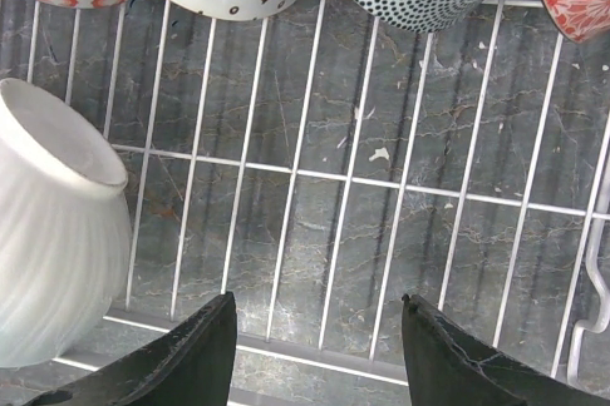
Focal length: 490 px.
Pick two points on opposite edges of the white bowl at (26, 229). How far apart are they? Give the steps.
True span ≈ 10.1 cm
Edges: (26, 83), (26, 365)
Span in the image = 365 - 83 = 282 px
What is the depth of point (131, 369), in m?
0.089
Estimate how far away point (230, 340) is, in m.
0.138
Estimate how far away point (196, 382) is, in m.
0.102
